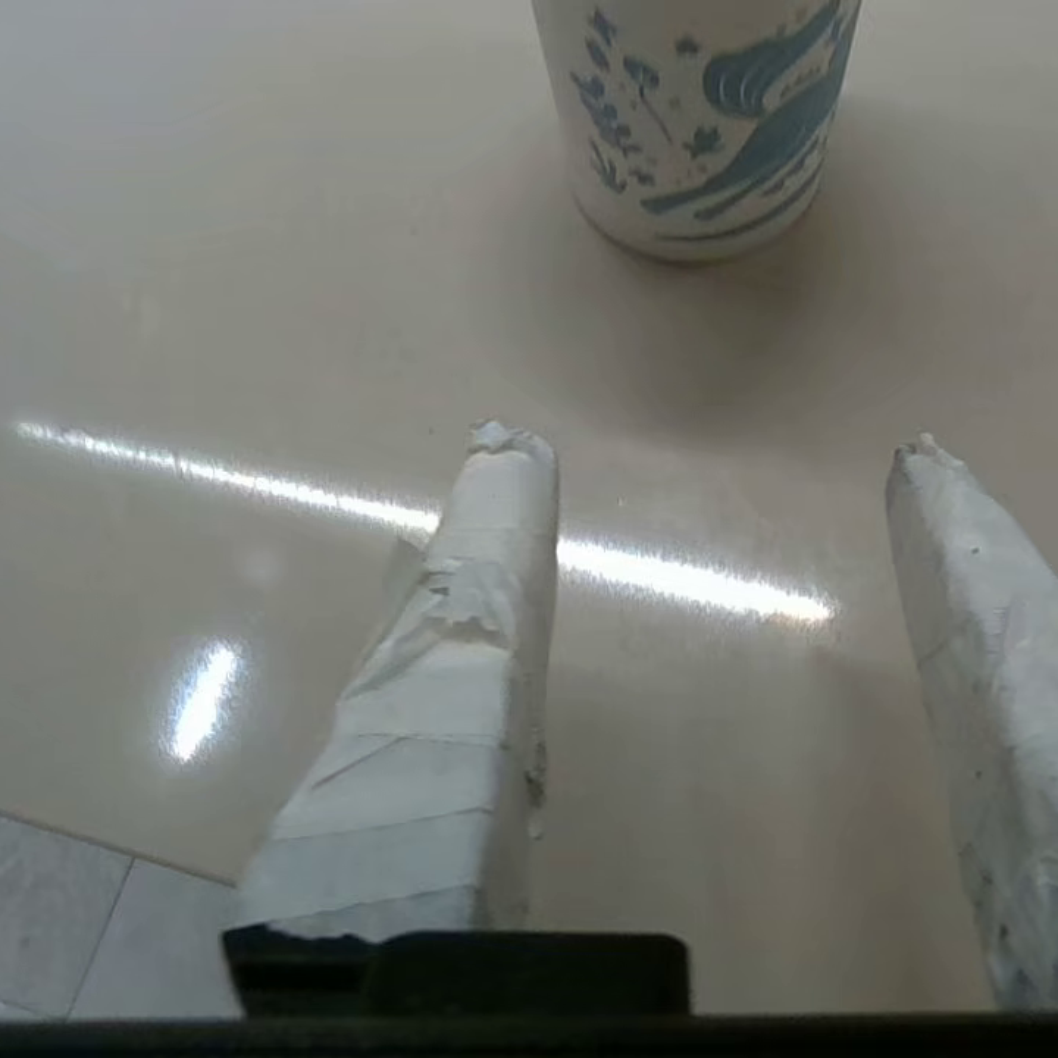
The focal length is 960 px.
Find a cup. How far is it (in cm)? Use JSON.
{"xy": [700, 134], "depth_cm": 16.3}
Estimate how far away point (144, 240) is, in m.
0.212
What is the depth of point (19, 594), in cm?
18.0
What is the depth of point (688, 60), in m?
0.148
